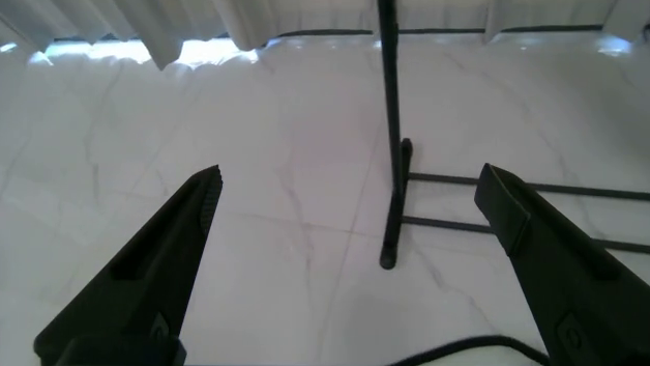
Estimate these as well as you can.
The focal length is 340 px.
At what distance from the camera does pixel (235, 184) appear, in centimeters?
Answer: Approx. 109.3 centimeters.
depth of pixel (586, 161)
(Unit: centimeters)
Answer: Approx. 91.2 centimeters.
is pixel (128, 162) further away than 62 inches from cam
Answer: No.
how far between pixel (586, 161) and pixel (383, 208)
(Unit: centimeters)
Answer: Approx. 56.2 centimeters.
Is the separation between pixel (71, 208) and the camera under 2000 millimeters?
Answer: Yes.
